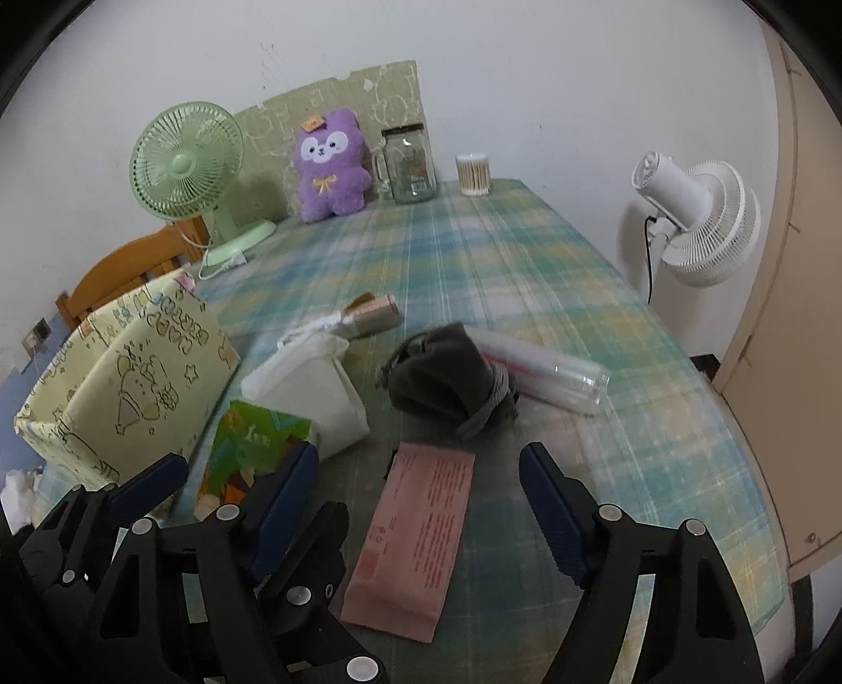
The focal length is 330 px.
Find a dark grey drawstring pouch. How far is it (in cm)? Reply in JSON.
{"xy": [448, 379], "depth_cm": 13.7}
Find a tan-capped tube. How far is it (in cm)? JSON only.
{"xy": [368, 315], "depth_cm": 22.9}
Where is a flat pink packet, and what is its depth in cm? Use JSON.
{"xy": [415, 536], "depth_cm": 12.5}
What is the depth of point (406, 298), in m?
0.278
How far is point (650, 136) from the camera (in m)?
0.450
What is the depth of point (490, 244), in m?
0.337
